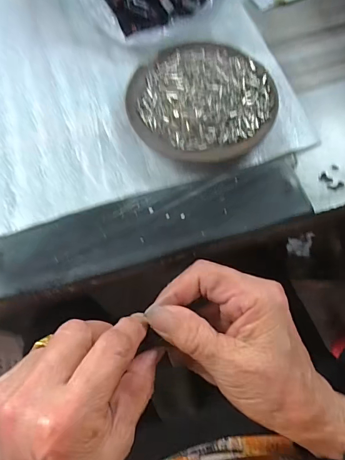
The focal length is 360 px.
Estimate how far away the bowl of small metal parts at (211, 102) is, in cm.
28.0
